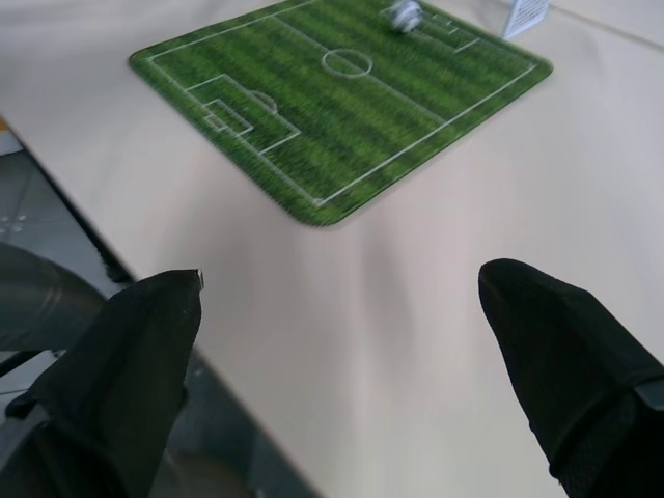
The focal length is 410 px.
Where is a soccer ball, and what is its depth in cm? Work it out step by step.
Pixel: (407, 16)
Edges: (388, 16), (421, 16)
Span in the image = 421 − 388 = 33 px
Real span ≈ 2.6 cm
Depth = focal length × real span / span in the image = 410 × 2.6 / 33 = 32.3 cm
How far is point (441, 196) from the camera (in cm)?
21.7
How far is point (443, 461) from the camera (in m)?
0.140
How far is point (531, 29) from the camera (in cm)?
33.9
